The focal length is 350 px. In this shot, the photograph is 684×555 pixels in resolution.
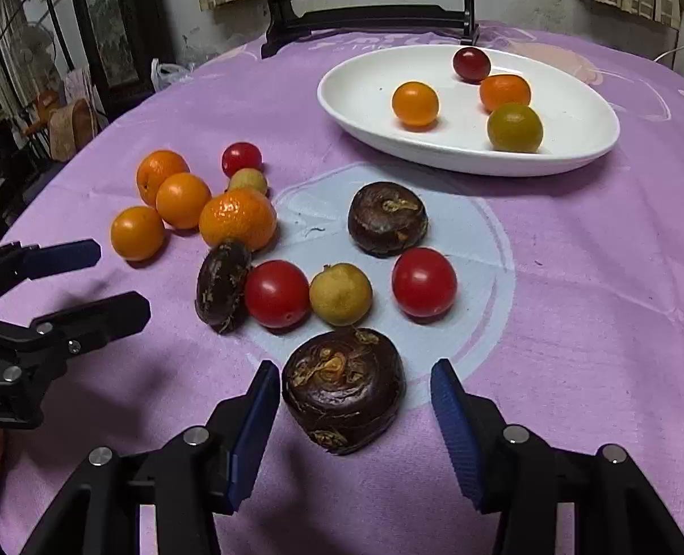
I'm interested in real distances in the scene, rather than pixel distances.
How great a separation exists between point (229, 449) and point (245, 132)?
0.944ft

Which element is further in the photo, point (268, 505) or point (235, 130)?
point (235, 130)

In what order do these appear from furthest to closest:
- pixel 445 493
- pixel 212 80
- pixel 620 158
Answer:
pixel 212 80, pixel 620 158, pixel 445 493

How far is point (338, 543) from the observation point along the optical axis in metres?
0.09

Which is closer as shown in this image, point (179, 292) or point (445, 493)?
point (445, 493)

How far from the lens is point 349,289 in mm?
140

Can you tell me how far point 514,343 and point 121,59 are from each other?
1845mm

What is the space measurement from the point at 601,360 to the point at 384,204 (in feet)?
0.42

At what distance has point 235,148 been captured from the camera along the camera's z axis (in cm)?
22.9

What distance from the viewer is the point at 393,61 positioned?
1.022ft

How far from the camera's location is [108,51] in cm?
113.9

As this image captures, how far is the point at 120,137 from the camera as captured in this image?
0.36 metres

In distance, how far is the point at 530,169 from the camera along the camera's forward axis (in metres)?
0.17

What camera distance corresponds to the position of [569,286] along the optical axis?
0.14 metres

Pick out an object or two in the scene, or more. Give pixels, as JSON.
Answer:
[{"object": "white oval plate", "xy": [363, 125]}]

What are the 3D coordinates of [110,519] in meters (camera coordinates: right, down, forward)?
(-0.048, 0.048, 0.046)

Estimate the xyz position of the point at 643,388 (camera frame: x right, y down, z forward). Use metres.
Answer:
(0.128, 0.048, 0.101)
